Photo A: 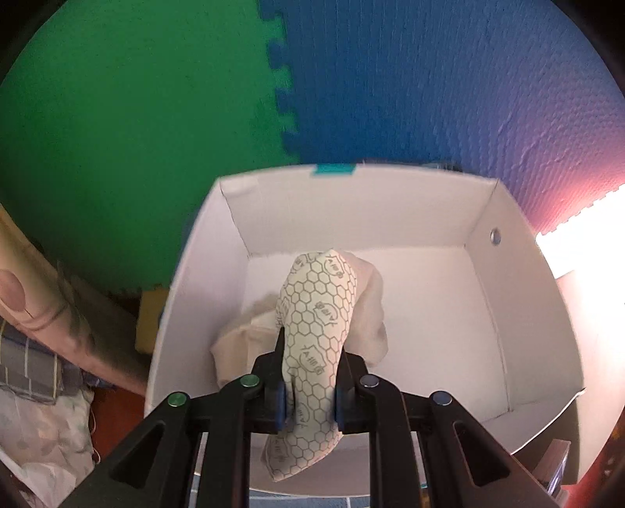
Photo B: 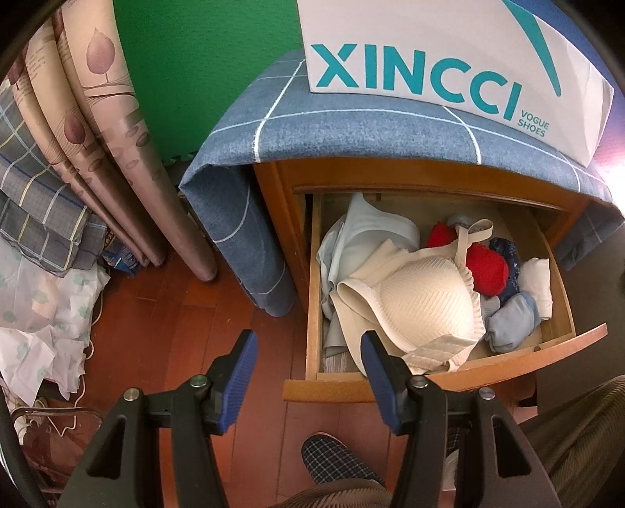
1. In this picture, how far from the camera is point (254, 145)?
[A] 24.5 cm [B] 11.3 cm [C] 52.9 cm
[B] 11.3 cm
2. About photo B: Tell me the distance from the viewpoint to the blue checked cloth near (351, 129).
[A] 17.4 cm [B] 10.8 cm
[B] 10.8 cm
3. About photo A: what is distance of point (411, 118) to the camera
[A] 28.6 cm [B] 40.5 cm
[A] 28.6 cm
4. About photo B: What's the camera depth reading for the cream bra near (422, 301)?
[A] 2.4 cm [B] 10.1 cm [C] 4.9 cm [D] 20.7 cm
[D] 20.7 cm
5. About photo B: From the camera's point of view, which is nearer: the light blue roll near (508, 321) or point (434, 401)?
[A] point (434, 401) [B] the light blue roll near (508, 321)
[A] point (434, 401)
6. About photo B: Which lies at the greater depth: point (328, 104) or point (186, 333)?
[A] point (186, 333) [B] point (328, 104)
[A] point (186, 333)
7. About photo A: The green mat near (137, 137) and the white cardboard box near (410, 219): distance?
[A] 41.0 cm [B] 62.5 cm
[A] 41.0 cm
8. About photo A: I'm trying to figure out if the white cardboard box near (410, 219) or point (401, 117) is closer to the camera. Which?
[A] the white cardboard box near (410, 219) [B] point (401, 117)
[A] the white cardboard box near (410, 219)
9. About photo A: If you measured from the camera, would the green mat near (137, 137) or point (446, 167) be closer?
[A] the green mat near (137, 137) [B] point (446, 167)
[A] the green mat near (137, 137)
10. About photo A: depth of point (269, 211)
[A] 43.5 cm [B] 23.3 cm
[B] 23.3 cm
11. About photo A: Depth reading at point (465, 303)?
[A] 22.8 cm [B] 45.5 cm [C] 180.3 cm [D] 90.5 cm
[A] 22.8 cm
